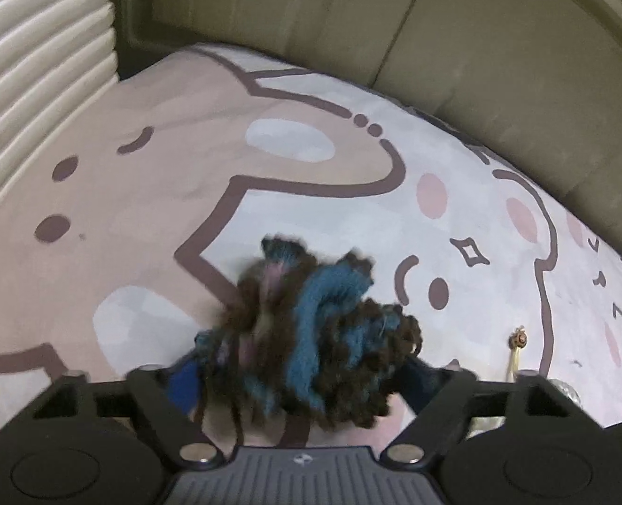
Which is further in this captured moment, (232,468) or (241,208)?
(241,208)

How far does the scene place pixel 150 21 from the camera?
295mm

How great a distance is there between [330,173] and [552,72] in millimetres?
236

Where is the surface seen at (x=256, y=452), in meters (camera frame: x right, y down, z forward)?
(-0.011, 0.040, 0.062)

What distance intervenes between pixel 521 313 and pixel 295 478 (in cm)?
23.2

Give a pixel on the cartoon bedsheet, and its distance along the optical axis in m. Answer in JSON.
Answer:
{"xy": [152, 190], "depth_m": 0.194}

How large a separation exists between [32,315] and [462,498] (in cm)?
19.4

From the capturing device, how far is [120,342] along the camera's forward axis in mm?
145

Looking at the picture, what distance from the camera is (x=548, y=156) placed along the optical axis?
303 mm

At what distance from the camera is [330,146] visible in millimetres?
252

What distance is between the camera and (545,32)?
0.675ft

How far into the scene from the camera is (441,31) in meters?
0.25

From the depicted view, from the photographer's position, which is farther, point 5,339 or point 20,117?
point 20,117

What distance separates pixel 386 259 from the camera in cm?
21.2

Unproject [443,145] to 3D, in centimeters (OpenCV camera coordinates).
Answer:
(12.1, -9.8, 29.3)

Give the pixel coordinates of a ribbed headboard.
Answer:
(11,77)

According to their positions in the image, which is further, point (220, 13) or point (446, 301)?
point (220, 13)

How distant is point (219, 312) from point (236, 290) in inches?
0.59

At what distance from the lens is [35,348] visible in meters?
0.13
